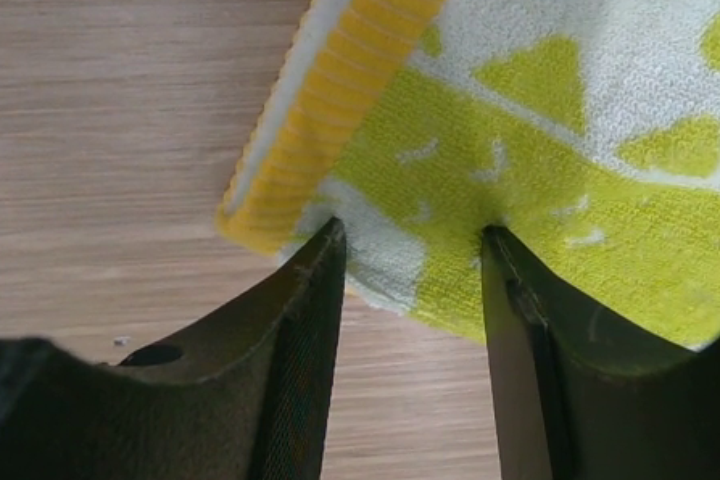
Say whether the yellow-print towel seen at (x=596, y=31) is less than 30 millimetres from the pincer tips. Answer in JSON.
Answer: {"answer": false}
